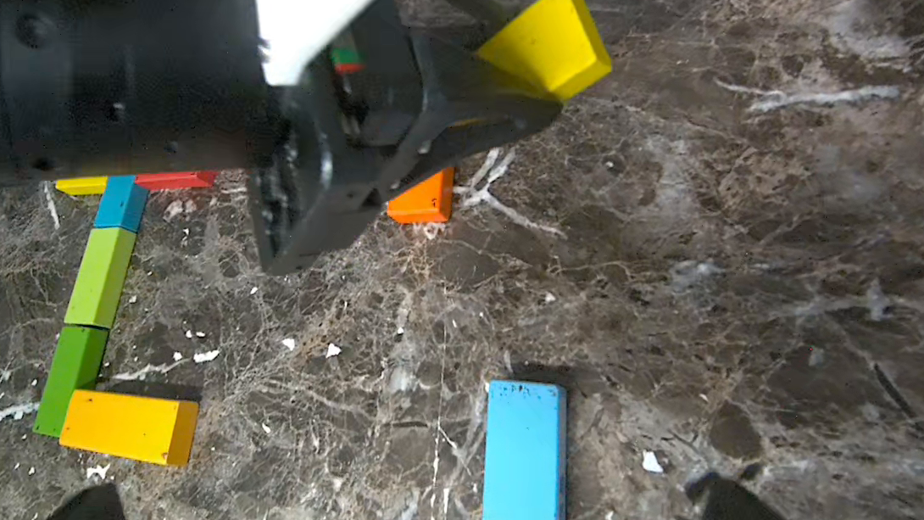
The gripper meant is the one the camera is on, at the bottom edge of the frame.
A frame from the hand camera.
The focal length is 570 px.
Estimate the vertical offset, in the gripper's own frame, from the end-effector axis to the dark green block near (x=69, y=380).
The up/down offset of the dark green block near (x=69, y=380) from the tool axis, in the tool frame, is 16.6 centimetres down.
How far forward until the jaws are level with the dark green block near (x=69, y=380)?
The dark green block near (x=69, y=380): 19.9 centimetres.
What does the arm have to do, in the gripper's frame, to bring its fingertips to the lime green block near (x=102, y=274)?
You'd move 19.5 centimetres to the left, 12.3 centimetres down and 24.2 centimetres forward.
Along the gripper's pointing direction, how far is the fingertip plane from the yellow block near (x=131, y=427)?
The yellow block near (x=131, y=427) is 16.1 centimetres ahead.
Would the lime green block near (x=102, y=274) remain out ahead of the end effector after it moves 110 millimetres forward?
Yep.
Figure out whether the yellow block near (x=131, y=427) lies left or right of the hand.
I'd say left.
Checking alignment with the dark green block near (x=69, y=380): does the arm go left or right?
Left, I think.
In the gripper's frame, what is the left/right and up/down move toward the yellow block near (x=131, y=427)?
To line the gripper up with the yellow block near (x=131, y=427) in its own frame, it should move 14.9 centimetres to the left and 16.0 centimetres down.
